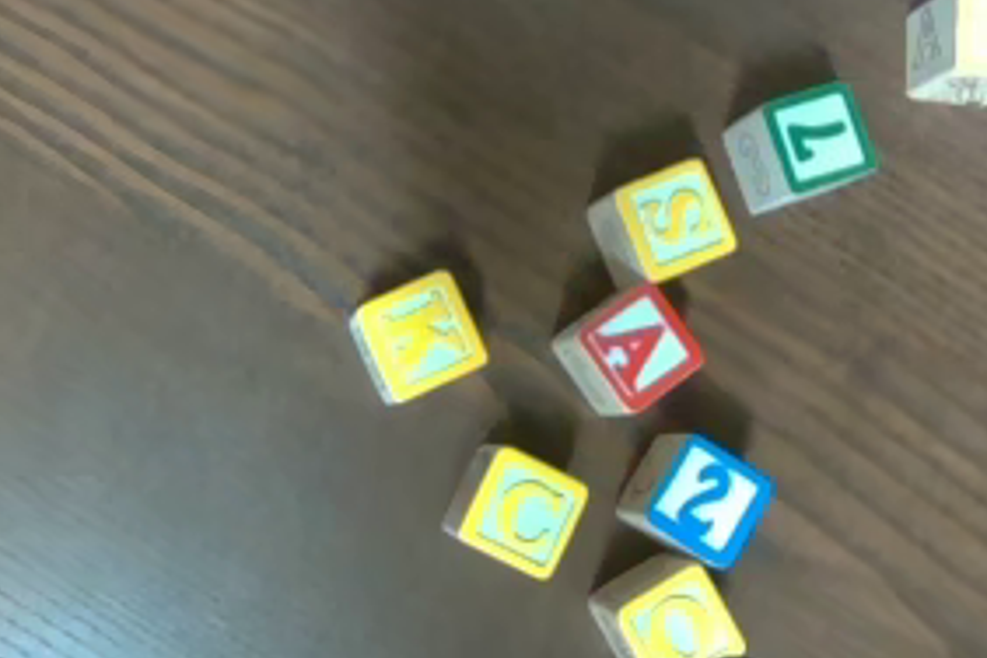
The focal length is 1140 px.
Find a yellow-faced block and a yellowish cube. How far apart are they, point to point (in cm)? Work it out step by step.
Yellow-faced block: at (418, 337), depth ≈ 32.9 cm
Yellowish cube: at (519, 502), depth ≈ 32.7 cm
Offset in the image plane ≈ 5.5 cm
Depth offset = 32.9 − 32.7 = 0.2 cm
Straight-line distance = √(offset in the image plane² + depth offset²) = √(5.5² + 0.2²) = 5.5 cm
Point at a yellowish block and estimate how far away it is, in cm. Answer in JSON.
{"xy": [978, 29], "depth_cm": 35.2}
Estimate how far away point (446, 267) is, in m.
0.362
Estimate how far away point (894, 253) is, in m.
0.375
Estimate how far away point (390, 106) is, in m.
0.366
